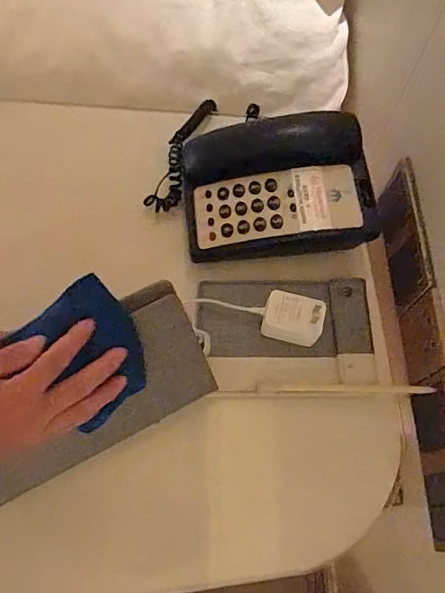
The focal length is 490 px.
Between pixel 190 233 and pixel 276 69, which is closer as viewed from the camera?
pixel 190 233

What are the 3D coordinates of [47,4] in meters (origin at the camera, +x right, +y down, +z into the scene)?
(-0.251, -0.415, 0.733)

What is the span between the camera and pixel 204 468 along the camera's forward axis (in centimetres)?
48.3

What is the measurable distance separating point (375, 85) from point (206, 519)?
2.465ft

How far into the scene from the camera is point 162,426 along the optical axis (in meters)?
0.496

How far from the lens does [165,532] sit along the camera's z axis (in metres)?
0.453

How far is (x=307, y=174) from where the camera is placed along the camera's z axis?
1.808ft

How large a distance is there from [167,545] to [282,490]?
123mm

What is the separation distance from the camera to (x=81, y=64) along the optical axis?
73.0 cm

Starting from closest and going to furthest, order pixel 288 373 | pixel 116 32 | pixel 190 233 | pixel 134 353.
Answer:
pixel 134 353 → pixel 288 373 → pixel 190 233 → pixel 116 32

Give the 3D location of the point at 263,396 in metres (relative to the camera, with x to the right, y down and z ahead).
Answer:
(0.043, 0.105, 0.500)

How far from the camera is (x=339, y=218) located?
0.520 metres

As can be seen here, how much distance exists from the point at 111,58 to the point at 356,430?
1.996 feet

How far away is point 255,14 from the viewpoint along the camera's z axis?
0.728 m

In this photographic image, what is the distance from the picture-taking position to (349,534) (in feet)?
1.453

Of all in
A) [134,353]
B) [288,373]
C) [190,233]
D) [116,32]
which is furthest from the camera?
[116,32]

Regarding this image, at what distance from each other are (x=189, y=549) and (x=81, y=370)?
211 millimetres

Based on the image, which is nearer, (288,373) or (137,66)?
(288,373)

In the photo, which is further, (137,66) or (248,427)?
(137,66)

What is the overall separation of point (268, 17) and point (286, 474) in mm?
621

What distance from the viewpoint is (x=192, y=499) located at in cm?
46.9

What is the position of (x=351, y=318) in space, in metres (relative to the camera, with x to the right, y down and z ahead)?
(0.139, 0.025, 0.527)

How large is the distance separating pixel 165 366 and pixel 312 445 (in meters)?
0.171
